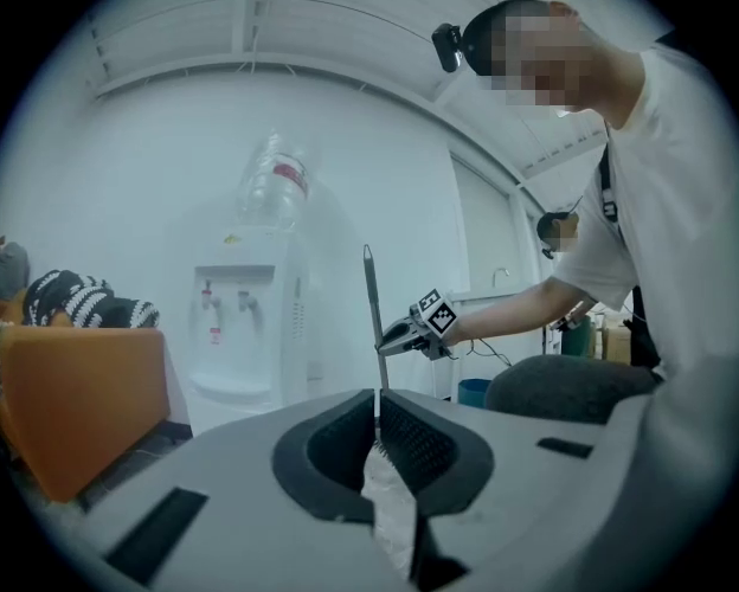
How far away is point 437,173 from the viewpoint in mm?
1308

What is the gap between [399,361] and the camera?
0.95 m

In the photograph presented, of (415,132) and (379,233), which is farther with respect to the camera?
(415,132)

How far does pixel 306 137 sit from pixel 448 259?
43.81 inches

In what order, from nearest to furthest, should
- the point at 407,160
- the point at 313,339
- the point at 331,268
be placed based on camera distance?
1. the point at 313,339
2. the point at 331,268
3. the point at 407,160

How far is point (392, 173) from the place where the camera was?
110.3 cm

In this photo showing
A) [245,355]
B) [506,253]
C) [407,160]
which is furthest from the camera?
[506,253]

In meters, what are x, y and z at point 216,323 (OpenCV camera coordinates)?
(-0.404, 0.073, 0.386)

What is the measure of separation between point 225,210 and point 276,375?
848mm

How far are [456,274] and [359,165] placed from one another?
100.8cm

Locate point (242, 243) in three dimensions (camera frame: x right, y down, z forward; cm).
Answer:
(-32.6, -13.5, 39.4)

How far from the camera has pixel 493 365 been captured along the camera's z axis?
84.9 cm

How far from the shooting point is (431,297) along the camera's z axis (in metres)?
0.38

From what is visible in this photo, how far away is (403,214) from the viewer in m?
1.09

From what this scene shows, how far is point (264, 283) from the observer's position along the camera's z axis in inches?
16.21

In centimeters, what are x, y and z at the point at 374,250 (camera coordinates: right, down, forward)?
(2.9, -25.5, 97.5)

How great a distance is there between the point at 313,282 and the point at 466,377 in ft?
3.45

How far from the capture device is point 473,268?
1.52 meters

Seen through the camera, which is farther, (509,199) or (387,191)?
(509,199)

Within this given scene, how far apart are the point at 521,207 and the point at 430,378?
9.864 ft

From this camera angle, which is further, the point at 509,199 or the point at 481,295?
the point at 509,199

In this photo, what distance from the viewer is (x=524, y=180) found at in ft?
6.59

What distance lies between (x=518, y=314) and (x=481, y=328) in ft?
0.29
